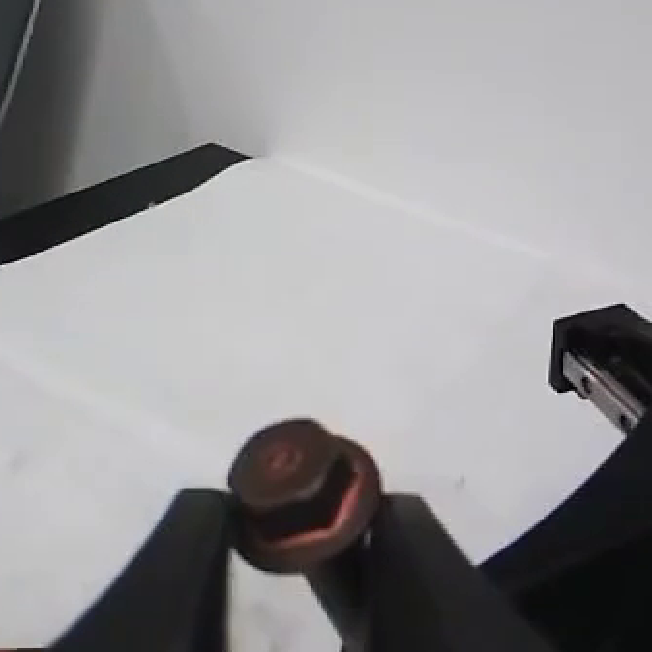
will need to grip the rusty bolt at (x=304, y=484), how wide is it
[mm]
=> 17 mm.
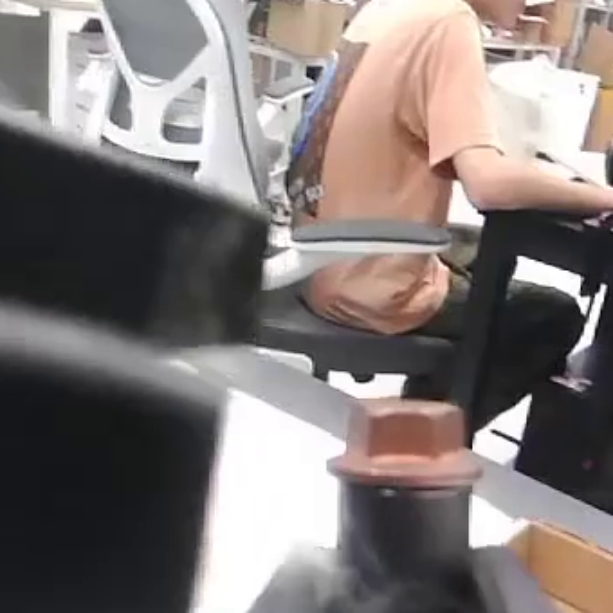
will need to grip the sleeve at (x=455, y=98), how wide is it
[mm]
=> 124 mm.
